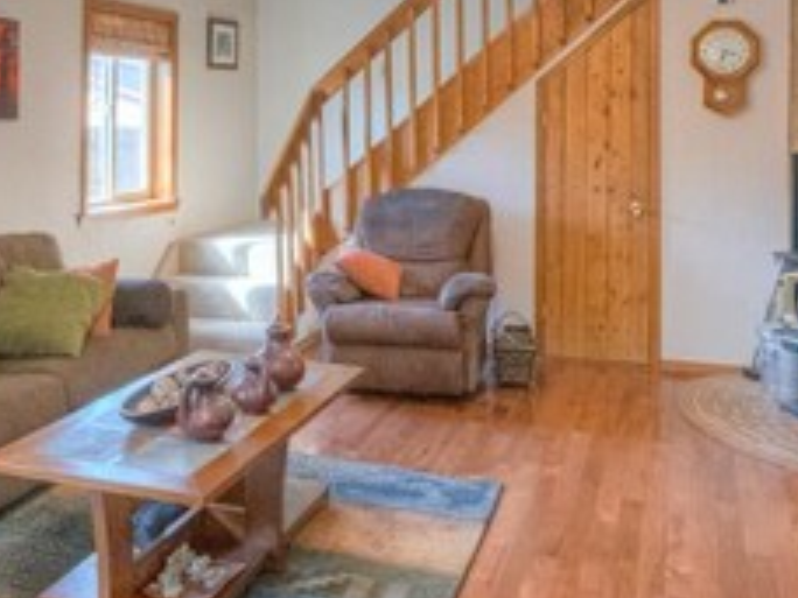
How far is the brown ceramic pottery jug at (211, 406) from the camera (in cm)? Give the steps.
Opposite edges: (207, 377), (207, 443)
Actual size ≈ 18.7 cm
Size in pixels = 443 − 377 = 66 px
Focal length ≈ 990 px
Distance from the camera = focal length × actual size / size in pixels = 990 × 18.7 / 66 = 280.5 cm
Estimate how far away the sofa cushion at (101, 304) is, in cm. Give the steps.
Opposite edges: (90, 263), (107, 333)
Actual size ≈ 31.5 cm
Size in pixels = √((107 − 90)² + (333 − 263)²) = 72 px
Distance from the camera = focal length × actual size / size in pixels = 990 × 31.5 / 72 = 433.1 cm
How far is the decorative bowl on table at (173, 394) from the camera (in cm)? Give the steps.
Opposite edges: (127, 419), (224, 360)
Actual size ≈ 34.1 cm
Size in pixels = √((224 − 127)² + (419 − 360)²) = 114 px
Distance from the camera = focal length × actual size / size in pixels = 990 × 34.1 / 114 = 296.1 cm
